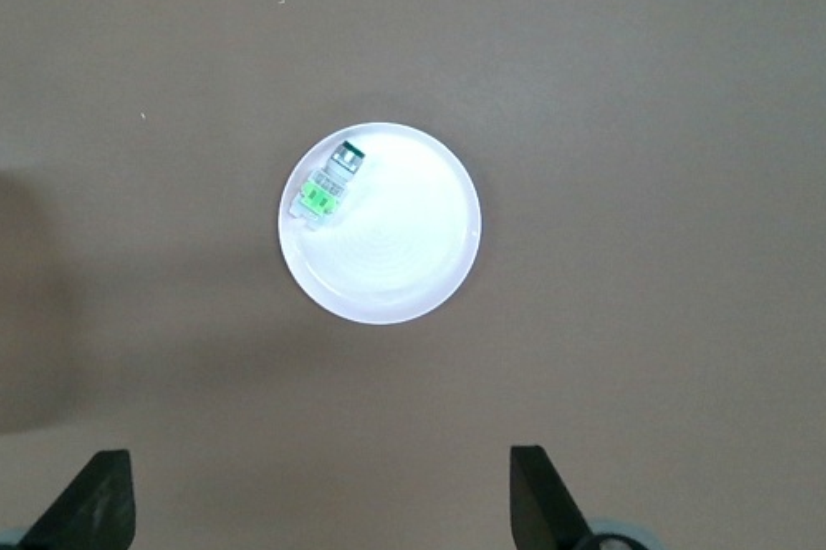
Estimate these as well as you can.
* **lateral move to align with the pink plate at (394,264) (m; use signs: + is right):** +0.043
